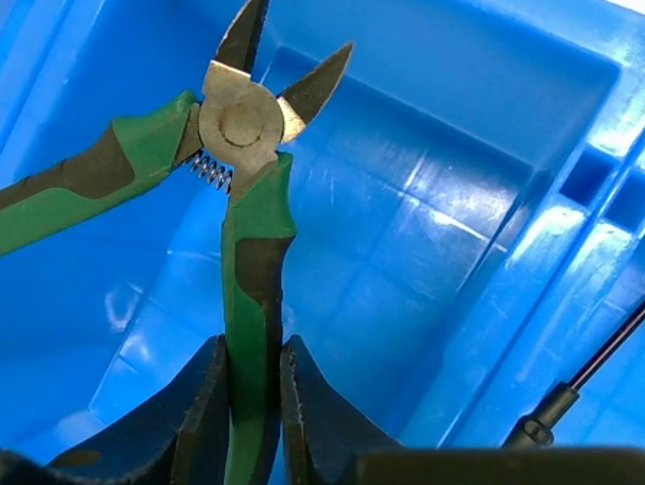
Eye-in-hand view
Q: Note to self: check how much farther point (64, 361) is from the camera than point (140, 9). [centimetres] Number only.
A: 5.8
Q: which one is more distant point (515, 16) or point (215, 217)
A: point (215, 217)
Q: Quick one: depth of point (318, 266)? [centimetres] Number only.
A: 25.4
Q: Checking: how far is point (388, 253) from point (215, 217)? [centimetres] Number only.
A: 8.3
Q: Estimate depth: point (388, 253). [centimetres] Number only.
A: 24.8
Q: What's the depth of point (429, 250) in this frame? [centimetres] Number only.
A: 24.4
